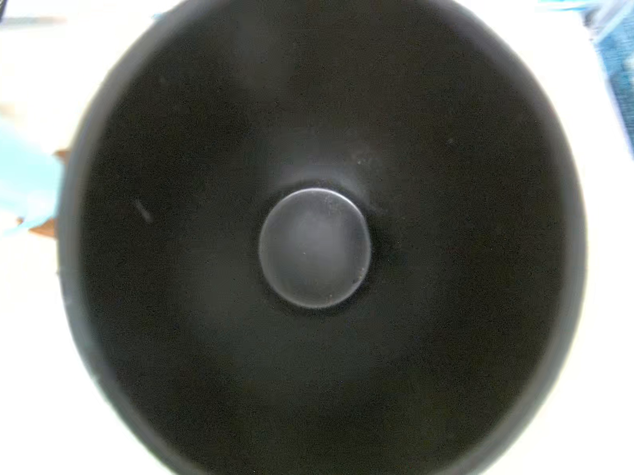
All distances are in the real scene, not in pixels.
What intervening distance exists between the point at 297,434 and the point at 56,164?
37.9 centimetres

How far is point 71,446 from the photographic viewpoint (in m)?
0.258

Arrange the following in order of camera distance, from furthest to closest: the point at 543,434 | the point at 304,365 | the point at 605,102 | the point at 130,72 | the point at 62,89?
the point at 62,89, the point at 605,102, the point at 543,434, the point at 304,365, the point at 130,72

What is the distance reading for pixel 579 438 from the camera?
0.253 metres

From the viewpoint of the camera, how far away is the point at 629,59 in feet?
1.244

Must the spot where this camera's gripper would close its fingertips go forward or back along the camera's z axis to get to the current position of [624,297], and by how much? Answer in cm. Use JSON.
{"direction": "forward", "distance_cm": 19.1}

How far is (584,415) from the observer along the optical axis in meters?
0.258

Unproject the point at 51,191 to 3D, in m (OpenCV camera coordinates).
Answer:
(-0.286, -0.046, 0.284)

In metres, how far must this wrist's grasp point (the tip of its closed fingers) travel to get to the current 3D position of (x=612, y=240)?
0.394

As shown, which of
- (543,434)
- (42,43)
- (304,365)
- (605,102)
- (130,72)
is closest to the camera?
(130,72)

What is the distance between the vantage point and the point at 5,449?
0.259m

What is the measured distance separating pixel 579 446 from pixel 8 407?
0.554 metres

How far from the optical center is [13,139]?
9.61 inches

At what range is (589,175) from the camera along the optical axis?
1.059 feet

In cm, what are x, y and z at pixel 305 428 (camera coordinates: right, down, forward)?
(-0.3, 4.6, 6.9)

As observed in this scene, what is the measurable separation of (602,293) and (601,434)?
0.418 feet

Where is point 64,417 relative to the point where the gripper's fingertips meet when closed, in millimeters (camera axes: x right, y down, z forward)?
(-249, 118, 170)

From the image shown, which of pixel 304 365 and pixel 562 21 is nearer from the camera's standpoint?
pixel 304 365

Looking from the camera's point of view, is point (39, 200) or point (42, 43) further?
point (42, 43)

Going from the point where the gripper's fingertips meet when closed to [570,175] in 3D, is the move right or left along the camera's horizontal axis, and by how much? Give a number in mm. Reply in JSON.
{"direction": "right", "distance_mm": 52}

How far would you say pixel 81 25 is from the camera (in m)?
0.415

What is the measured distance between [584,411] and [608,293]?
0.383ft

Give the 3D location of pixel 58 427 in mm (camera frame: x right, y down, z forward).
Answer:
(-254, 175, 263)

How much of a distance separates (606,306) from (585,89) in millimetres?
267

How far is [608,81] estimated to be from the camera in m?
0.388

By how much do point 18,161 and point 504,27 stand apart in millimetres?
611
